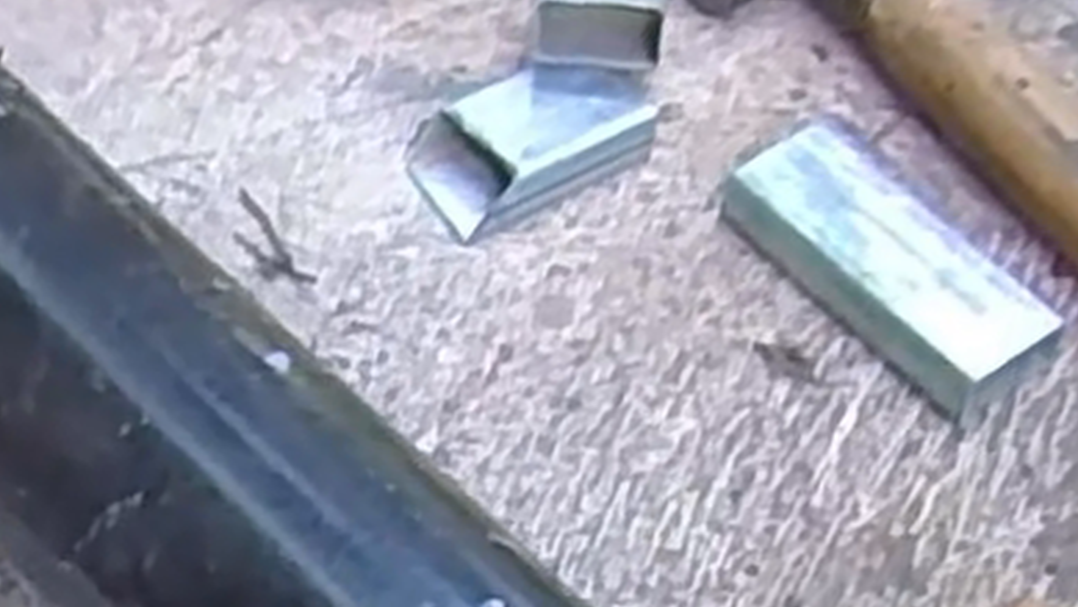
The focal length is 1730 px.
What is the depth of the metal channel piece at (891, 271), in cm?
49.4
